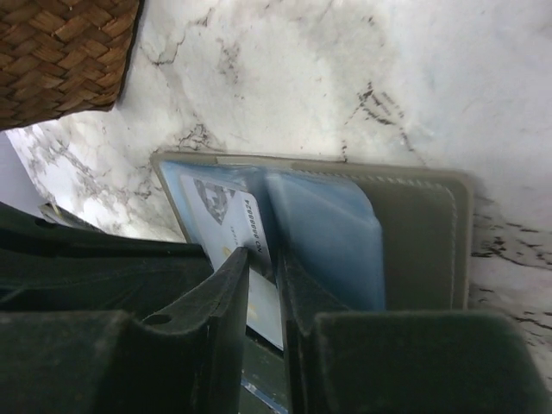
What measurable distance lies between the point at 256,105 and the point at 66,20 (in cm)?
8.0

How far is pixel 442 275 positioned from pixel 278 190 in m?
0.061

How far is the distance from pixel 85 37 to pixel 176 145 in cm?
6.1

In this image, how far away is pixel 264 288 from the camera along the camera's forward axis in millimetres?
153

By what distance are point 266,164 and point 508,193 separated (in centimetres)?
8.2

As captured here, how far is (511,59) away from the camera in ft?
0.228

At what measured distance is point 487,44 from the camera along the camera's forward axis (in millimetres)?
71

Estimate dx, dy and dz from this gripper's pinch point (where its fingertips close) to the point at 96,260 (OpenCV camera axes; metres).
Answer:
(-0.077, 0.004, 0.004)

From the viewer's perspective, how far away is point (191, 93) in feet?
0.493

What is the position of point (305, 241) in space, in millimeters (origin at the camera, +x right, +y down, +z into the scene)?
(10, 12, 127)

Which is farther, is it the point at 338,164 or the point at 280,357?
the point at 280,357

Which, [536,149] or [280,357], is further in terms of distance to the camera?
[280,357]

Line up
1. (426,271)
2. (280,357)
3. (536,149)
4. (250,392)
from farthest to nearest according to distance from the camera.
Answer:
(250,392)
(280,357)
(426,271)
(536,149)

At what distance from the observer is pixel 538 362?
0.095 metres

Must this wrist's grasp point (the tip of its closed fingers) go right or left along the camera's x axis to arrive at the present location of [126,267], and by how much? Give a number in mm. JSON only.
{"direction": "left", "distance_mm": 65}

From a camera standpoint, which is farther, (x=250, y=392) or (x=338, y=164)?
(x=250, y=392)

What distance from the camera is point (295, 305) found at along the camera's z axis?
0.082 m

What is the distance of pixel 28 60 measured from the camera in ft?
0.439

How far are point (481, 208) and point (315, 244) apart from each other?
5.6 cm

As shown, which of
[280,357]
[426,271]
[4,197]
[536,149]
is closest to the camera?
[536,149]

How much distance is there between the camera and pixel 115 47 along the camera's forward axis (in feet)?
0.502

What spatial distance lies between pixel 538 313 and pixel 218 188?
11.4 centimetres

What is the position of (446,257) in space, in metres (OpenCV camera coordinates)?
(0.048, 0.014, 0.096)

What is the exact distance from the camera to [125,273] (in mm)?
157

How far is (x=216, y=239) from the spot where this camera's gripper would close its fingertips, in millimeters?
30

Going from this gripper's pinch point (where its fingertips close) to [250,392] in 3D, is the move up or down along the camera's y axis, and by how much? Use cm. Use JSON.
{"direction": "down", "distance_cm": 12.8}

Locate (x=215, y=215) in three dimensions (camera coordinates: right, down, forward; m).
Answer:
(-0.029, 0.003, 0.156)
